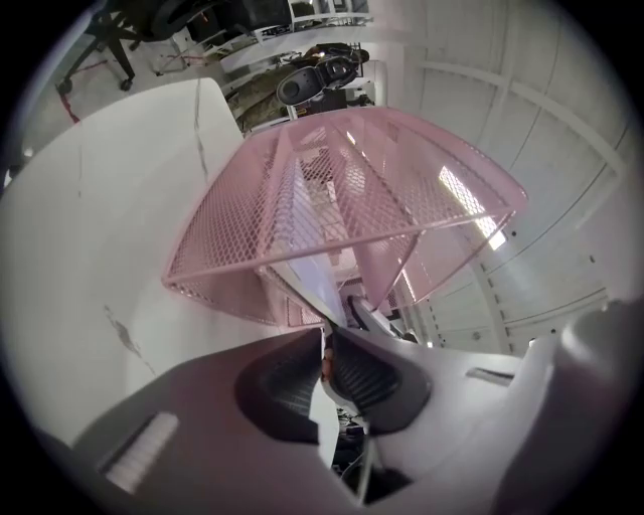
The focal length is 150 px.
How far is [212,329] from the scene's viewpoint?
4.19 inches

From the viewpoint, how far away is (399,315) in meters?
4.551

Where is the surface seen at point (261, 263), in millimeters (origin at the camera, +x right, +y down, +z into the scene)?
(-31, 3, 70)

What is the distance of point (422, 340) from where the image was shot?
333.8cm

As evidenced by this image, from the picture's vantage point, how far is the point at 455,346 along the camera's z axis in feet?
7.529

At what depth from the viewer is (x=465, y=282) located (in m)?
2.022

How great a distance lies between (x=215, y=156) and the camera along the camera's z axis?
147 mm

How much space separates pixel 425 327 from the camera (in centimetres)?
330.1

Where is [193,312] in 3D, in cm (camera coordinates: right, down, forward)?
(-10.3, 4.4, 9.3)

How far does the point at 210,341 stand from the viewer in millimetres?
100

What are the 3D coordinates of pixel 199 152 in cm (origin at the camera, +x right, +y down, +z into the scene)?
(-13.5, -11.2, 11.7)

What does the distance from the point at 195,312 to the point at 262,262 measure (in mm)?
87

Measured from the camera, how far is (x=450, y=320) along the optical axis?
249.8 centimetres
